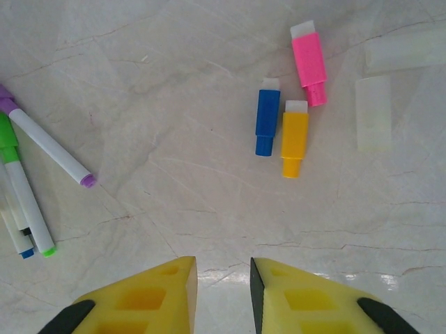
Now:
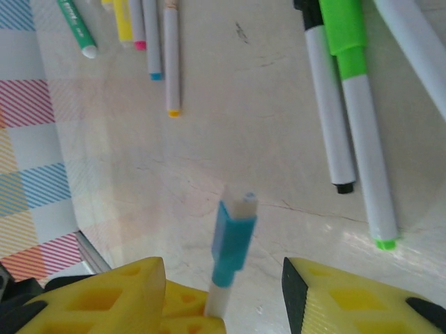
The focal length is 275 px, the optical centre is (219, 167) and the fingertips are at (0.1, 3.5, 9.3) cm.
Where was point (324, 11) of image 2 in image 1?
out of view
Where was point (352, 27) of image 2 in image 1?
[2, 136]
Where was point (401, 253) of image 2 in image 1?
[63, 256]
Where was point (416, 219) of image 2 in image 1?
[59, 234]
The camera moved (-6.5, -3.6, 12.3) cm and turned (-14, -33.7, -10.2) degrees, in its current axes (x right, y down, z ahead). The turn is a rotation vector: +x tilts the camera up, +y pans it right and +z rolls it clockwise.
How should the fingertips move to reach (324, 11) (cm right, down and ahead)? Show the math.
In image 1: out of view, so can't triangulate
Depth ≈ 10.6 cm
Right of the camera = (x - centre x) · depth / focal length = (324 - 219) · 10.6 / 275 = 4.0 cm
Down from the camera = (y - centre y) · depth / focal length = (11 - 167) · 10.6 / 275 = -6.0 cm
From the fingertips = (right, down, depth) - fingertips = (4.0, -6.0, 10.6) - (0.1, 3.5, 9.3) = (3.9, -9.5, 1.3) cm
Would closing now pinch that exact spot? no
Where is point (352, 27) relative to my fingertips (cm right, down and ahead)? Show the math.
In image 1: (2, 136)
Lens distortion: small
With the camera's turn undone = (2, 136) rotated by (14, 33.7, 10.2) degrees = (203, 58)
Parallax in x = 203 - 352 = -149 px
Pixels from centre = 203 - 219 = -16 px
Depth = (focal length · move right - pixels from centre · move ahead) / parallax = (275 · (-6.5) - (-16) · 12.3) / (-149) = (-1787.5 - (-196.8)) / (-149) = -1590.7 / (-149) = 10.7 cm
Right of the camera ≈ 5.3 cm
Down from the camera ≈ -5.6 cm
From the fingertips = (right, down, depth) - fingertips = (5.3, -5.6, 10.7) - (0.1, 3.5, 9.3) = (5.2, -9.1, 1.4) cm
Would closing now pinch that exact spot? no
